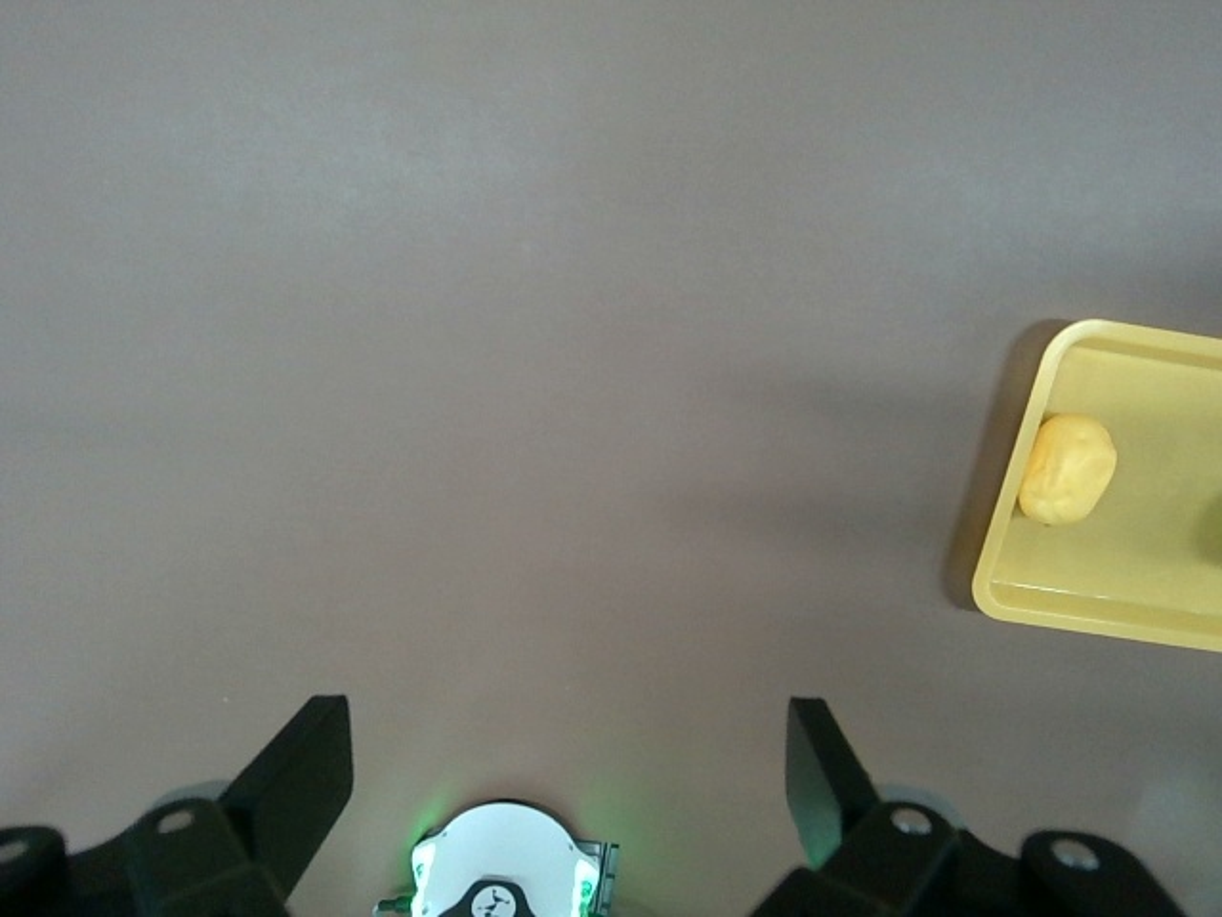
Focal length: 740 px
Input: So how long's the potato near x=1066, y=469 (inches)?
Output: It comes to about 3.6 in.
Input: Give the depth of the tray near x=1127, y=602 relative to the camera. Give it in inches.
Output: The depth is 26.3 in.
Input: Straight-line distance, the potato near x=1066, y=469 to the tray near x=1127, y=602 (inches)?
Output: It's about 6.9 in.
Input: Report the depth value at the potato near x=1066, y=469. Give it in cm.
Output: Looks like 59.4 cm.
